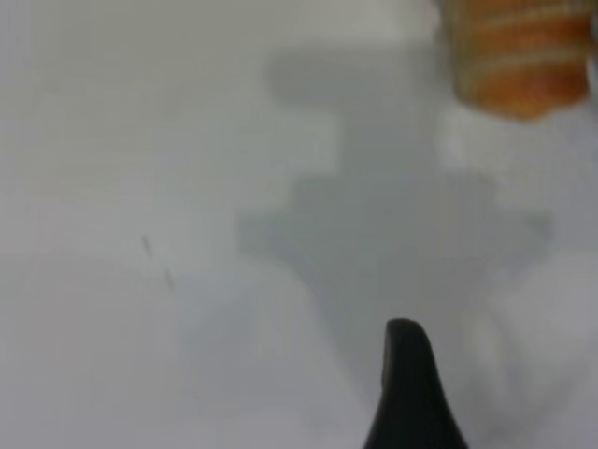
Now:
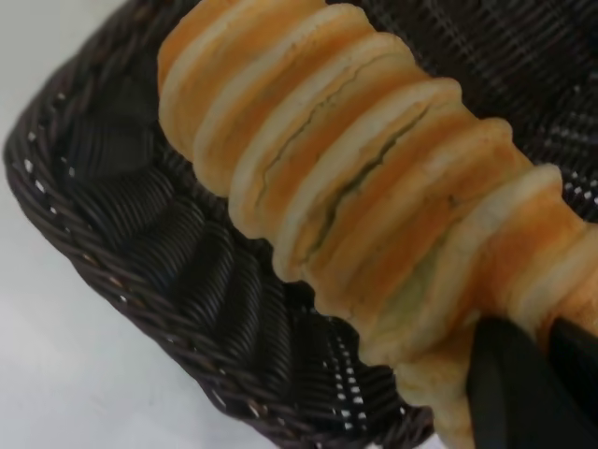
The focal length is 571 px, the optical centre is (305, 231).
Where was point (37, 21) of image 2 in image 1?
out of view
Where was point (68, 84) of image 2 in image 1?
out of view
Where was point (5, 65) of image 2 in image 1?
out of view
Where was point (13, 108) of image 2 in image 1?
out of view
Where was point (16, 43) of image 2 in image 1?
out of view
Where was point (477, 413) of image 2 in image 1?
on the gripper
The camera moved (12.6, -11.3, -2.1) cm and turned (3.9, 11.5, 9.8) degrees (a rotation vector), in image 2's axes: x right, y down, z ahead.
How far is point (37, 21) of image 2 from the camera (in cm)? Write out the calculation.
Match in image 1: out of view, so can't triangulate
Depth: about 28.1 cm
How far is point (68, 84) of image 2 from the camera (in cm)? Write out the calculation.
Match in image 1: out of view, so can't triangulate
Depth: about 20.0 cm
